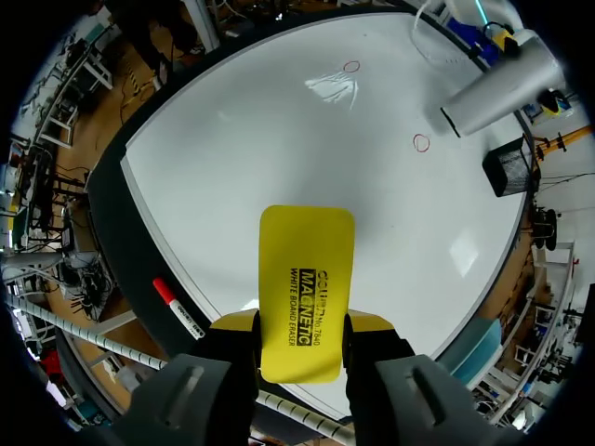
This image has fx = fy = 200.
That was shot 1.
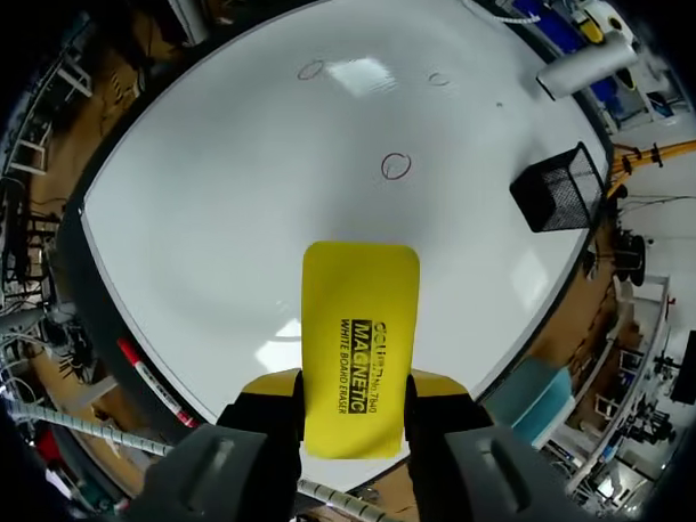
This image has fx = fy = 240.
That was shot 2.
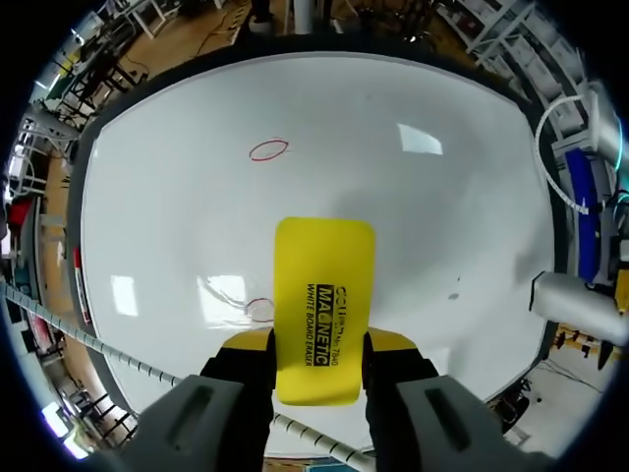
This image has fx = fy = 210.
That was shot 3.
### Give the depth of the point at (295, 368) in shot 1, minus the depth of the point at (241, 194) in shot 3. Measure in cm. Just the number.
-10.0

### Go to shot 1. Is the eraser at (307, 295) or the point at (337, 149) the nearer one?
eraser at (307, 295)

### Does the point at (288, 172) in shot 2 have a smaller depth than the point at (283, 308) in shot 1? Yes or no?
No

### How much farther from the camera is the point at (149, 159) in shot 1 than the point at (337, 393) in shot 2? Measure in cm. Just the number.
12.0

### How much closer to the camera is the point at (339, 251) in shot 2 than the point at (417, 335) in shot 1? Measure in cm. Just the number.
10.9

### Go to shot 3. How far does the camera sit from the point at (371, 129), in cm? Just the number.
19.2

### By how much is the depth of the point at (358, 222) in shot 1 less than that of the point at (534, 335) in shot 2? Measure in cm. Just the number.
3.4

